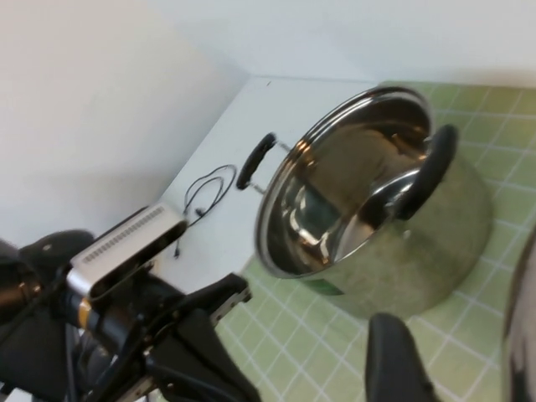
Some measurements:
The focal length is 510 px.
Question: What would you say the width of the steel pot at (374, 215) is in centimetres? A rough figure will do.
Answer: approximately 23 centimeters

